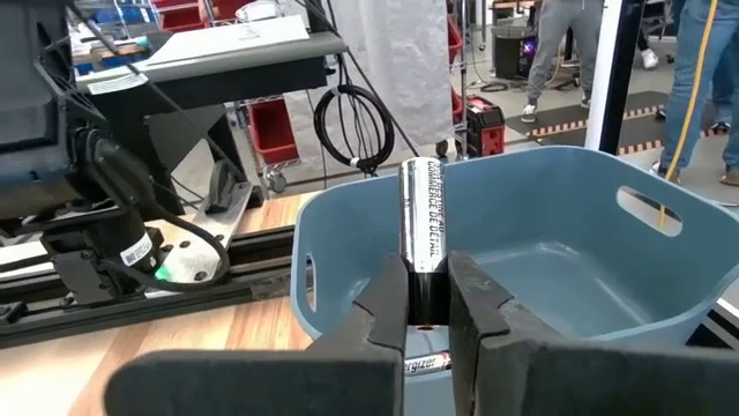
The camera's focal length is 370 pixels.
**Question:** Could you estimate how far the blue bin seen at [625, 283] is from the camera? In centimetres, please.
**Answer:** 23.3 cm

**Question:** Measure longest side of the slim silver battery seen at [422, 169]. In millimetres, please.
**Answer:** 49 mm

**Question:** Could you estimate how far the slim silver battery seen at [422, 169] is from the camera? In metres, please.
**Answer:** 0.114 m

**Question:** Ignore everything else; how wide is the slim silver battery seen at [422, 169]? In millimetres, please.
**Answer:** 13 mm

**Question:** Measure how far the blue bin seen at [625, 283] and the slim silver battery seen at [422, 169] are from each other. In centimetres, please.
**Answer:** 19.5 cm

